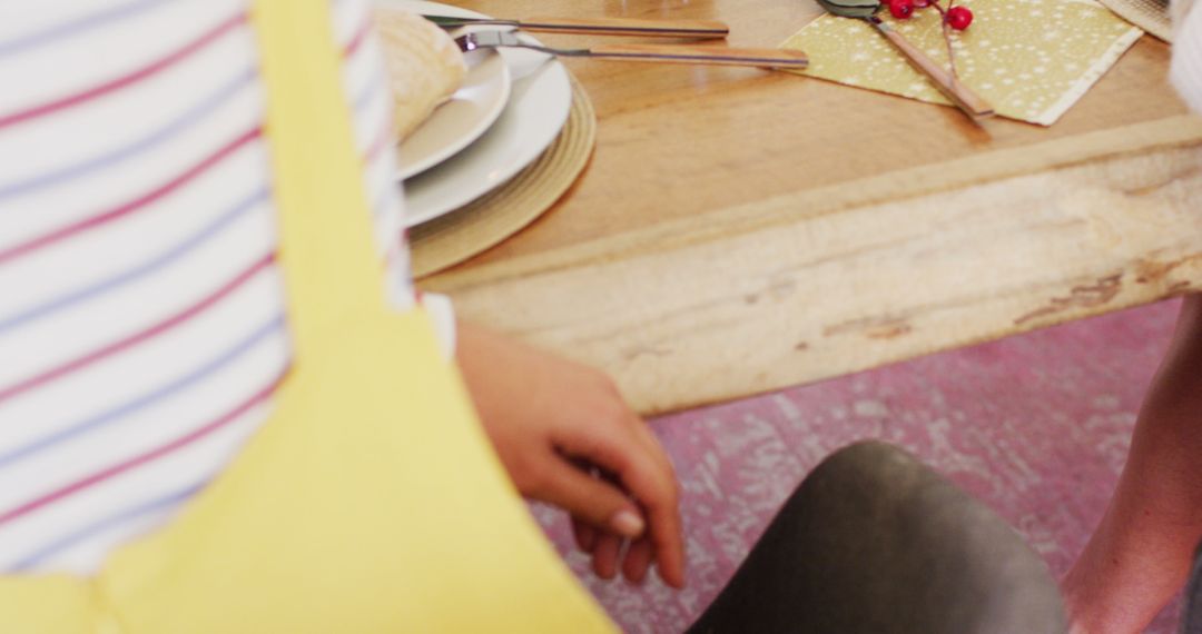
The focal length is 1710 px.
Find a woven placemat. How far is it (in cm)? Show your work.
Position in the image: (510, 197)
Edge pixels: (414, 274), (597, 125)
Apparent span = √((597 − 414)² + (274 − 125)²) = 236 px
Actual span ≈ 12.2 cm
Distance from the camera = focal length × actual span ÷ apparent span = 1710 × 12.2 ÷ 236 = 88.4 cm
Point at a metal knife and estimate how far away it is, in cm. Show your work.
Position in the image: (598, 26)
Edge pixels: (422, 16), (730, 30)
Apparent span = √((730 − 422)² + (30 − 16)²) = 308 px
Actual span ≈ 18.8 cm
Distance from the camera = focal length × actual span ÷ apparent span = 1710 × 18.8 ÷ 308 = 104.4 cm
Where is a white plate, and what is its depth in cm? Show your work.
Position in the image: (459, 116)
Edge pixels: (402, 178), (505, 65)
Apparent span = √((505 − 402)² + (178 − 65)²) = 153 px
Actual span ≈ 8.3 cm
Distance from the camera = focal length × actual span ÷ apparent span = 1710 × 8.3 ÷ 153 = 92.8 cm
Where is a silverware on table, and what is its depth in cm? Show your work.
Position in the image: (648, 53)
Edge pixels: (455, 41), (807, 60)
Apparent span = √((807 − 455)² + (60 − 41)²) = 353 px
Actual span ≈ 20.4 cm
Distance from the camera = focal length × actual span ÷ apparent span = 1710 × 20.4 ÷ 353 = 98.8 cm
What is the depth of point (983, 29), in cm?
103.6
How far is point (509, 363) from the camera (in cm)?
77.1
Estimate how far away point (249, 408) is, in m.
0.698
